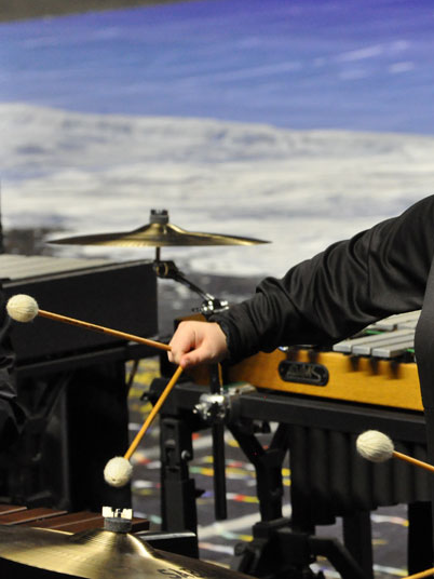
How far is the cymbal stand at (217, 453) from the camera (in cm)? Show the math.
Edge pixels: (211, 368), (224, 520)
Physical span ≈ 38.4 cm
Span in the image = √((224 - 211)² + (520 - 368)²) = 153 px
Focal length ≈ 2960 px
Depth = focal length × physical span / span in the image = 2960 × 38.4 / 153 = 742.9 cm
